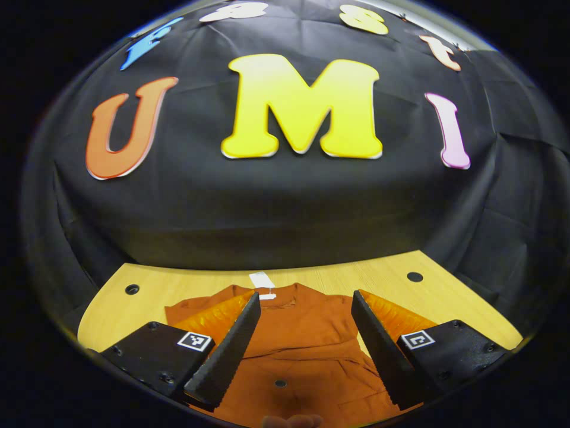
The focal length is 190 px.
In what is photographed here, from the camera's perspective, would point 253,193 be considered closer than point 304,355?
No

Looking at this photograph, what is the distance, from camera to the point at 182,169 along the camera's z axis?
368 mm

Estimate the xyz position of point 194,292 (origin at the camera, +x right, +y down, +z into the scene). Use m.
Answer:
(-0.246, 0.228, 0.423)

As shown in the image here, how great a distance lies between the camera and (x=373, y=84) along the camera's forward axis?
0.318 m

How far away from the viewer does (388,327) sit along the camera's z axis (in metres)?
0.077

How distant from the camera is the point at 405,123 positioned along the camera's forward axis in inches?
13.81

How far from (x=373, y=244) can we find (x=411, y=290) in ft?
0.623

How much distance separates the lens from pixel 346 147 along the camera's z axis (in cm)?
37.2

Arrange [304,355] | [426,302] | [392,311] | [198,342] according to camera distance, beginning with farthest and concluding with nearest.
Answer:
[426,302] > [304,355] > [392,311] > [198,342]

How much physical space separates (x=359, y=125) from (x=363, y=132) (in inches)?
0.82

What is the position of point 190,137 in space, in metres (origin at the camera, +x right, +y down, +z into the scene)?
(-0.210, -0.187, 0.347)

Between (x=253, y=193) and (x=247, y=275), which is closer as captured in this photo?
(x=253, y=193)

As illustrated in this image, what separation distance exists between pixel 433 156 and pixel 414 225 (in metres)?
0.247

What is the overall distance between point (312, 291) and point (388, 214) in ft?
0.982

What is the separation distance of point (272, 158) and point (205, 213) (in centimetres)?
20.2

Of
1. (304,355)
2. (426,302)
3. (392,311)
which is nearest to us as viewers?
(392,311)

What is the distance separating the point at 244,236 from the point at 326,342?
31.8 cm

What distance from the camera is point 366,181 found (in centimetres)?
40.0

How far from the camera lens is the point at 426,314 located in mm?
295

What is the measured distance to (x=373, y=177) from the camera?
1.305ft

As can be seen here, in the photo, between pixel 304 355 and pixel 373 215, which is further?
pixel 373 215

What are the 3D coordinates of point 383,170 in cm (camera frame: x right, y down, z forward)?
(22.8, -11.8, 39.4)

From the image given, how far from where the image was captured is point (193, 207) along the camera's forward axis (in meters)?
0.401
